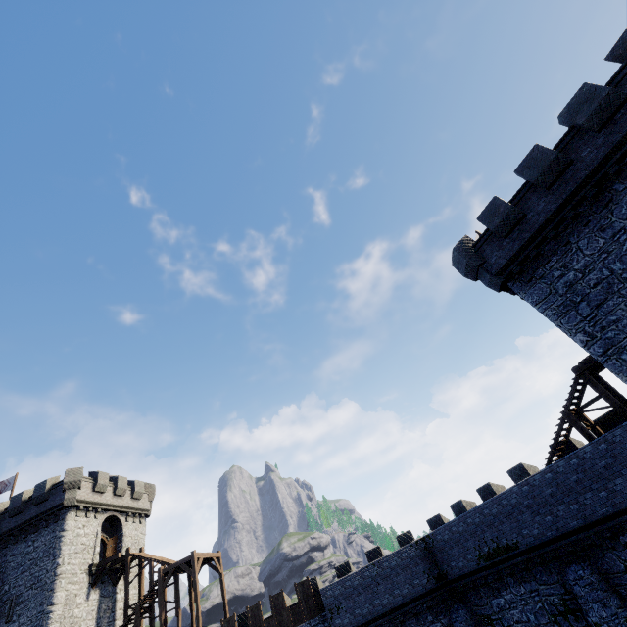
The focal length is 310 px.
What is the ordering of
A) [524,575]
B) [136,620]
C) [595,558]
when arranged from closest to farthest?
[595,558] < [524,575] < [136,620]

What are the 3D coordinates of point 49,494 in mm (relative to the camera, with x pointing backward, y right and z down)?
(-28734, -24200, 16567)

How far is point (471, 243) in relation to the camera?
678 inches

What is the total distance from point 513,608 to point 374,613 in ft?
27.5

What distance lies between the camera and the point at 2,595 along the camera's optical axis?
2517 centimetres

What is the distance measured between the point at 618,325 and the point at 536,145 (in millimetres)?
8596

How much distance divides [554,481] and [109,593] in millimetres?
36349

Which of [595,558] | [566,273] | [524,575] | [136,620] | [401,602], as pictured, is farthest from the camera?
[136,620]

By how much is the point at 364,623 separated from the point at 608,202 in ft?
89.0

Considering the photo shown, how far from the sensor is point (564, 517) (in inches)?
610

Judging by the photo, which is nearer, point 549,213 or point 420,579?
point 549,213

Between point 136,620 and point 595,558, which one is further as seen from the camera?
point 136,620

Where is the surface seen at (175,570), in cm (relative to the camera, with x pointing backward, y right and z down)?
(-2566, -1126, 2105)

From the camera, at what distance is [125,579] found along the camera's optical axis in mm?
27250

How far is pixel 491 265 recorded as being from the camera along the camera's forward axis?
52.7ft

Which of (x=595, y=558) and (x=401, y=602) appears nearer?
(x=595, y=558)

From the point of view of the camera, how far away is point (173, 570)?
24.8m

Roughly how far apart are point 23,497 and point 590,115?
4836 cm

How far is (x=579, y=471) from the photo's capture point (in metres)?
15.2

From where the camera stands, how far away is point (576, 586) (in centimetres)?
1463

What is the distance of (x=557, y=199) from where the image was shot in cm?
1388

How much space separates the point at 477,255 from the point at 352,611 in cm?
2407

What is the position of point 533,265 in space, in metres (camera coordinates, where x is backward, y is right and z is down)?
(-14.89, 10.45, -2.26)
